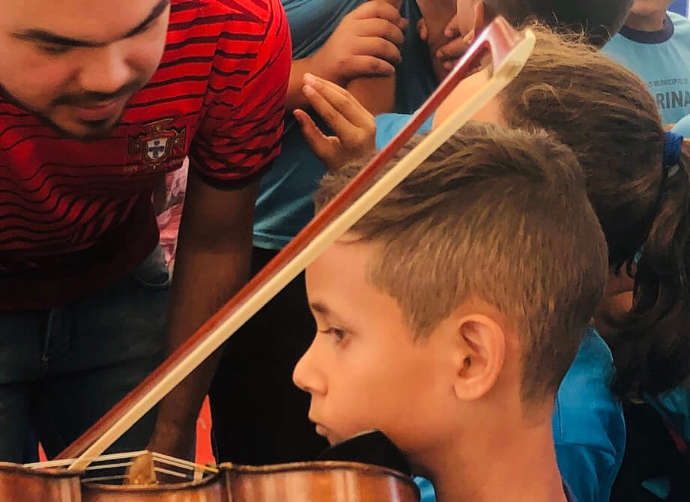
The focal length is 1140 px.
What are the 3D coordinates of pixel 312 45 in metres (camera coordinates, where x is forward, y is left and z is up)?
(1.93, 0.06, 0.35)

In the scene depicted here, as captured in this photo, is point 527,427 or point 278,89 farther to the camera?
point 278,89

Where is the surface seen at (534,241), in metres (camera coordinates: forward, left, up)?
(1.10, -0.17, 0.01)

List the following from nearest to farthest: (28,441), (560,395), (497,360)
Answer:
(497,360), (560,395), (28,441)

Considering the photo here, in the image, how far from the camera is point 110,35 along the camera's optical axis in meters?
1.13

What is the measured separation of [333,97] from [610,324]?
46 centimetres

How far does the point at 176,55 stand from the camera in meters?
1.37

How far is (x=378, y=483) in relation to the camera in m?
0.99

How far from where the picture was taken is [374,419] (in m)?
1.10

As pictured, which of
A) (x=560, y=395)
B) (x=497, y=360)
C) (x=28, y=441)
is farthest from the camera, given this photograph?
(x=28, y=441)

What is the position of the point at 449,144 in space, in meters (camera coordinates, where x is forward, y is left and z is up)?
(1.11, -0.10, 0.10)

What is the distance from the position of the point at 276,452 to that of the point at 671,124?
3.19ft

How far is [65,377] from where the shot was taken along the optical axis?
1616mm

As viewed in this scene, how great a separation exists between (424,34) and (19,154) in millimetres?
759

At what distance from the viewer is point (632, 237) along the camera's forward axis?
1.42 m

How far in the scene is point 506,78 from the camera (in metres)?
0.86

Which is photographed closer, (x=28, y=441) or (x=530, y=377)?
(x=530, y=377)

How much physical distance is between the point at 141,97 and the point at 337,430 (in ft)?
1.66

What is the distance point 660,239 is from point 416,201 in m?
0.47

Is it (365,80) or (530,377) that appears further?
(365,80)

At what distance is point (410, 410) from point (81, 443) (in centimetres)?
36

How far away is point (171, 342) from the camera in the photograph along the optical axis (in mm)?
1621

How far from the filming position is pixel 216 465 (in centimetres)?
113
